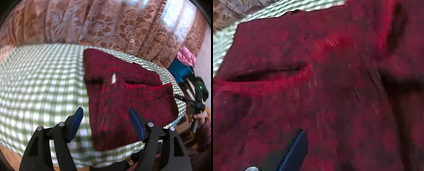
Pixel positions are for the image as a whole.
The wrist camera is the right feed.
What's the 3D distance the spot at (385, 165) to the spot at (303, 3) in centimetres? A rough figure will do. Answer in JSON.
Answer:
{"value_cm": 45}
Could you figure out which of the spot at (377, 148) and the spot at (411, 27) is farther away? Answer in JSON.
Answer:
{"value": "spot at (411, 27)"}
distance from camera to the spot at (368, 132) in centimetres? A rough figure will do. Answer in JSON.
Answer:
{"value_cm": 17}
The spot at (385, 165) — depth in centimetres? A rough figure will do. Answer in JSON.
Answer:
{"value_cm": 15}
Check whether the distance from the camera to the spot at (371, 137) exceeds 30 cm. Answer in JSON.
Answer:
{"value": false}
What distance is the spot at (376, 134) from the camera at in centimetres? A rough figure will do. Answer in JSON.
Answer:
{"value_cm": 16}
